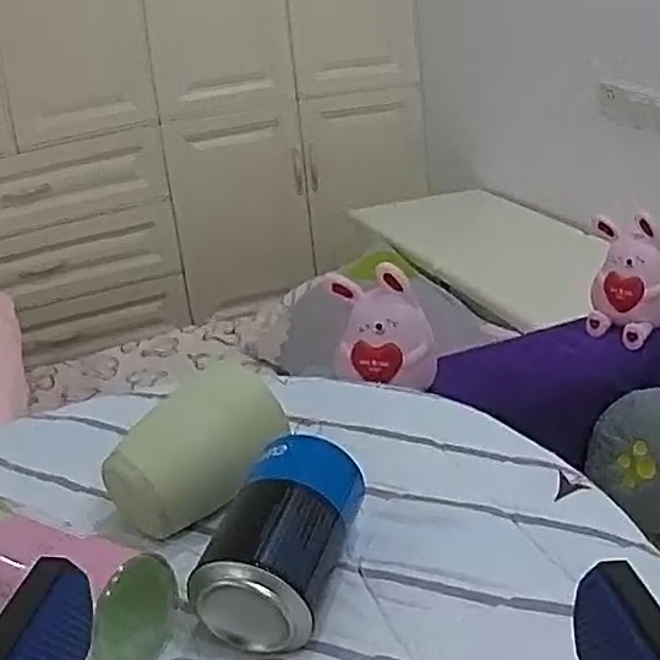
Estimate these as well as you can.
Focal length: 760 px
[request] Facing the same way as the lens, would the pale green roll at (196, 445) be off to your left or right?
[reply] Left
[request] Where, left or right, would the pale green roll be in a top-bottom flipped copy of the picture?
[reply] Left
